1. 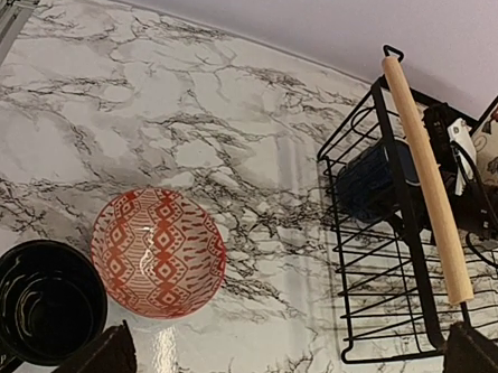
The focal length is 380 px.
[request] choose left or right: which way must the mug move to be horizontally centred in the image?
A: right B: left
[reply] A: right
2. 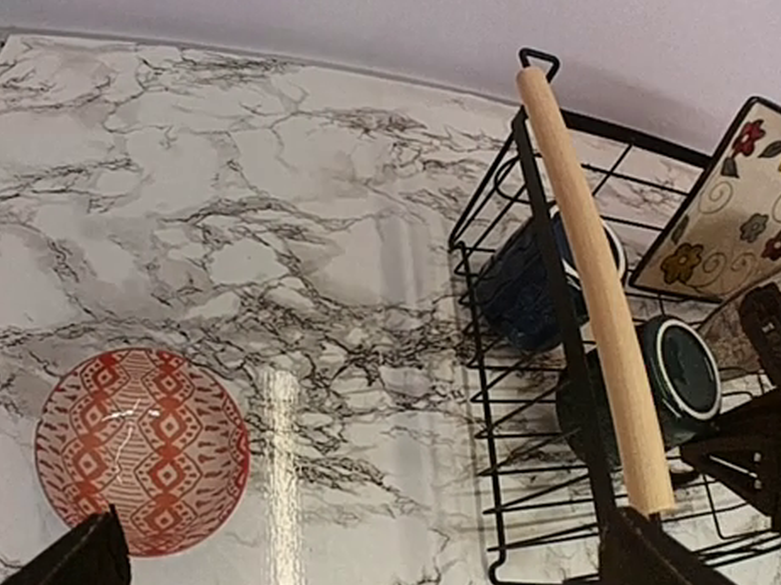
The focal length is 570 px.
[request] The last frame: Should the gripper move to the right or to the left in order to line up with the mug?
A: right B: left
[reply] A: right
